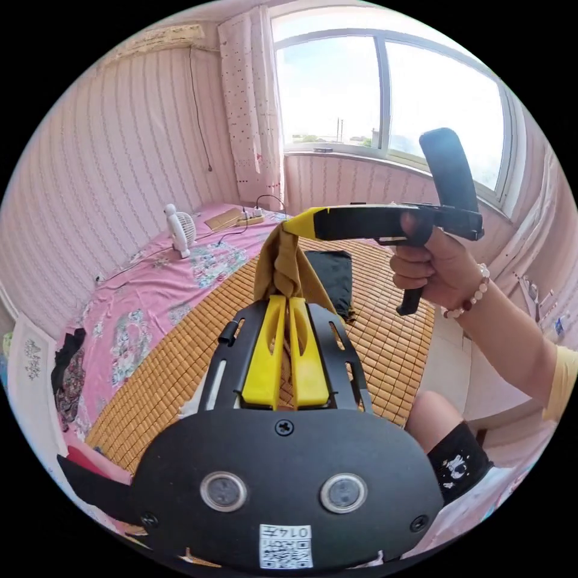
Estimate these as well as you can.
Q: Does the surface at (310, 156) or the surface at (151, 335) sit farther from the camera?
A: The surface at (310, 156)
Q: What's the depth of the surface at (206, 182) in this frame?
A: About 1.247m
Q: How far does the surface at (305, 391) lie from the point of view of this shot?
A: About 0.064m
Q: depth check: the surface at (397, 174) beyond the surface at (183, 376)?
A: Yes
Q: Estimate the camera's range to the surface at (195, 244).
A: About 0.888m
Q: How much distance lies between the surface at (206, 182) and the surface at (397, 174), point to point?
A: About 1.550m
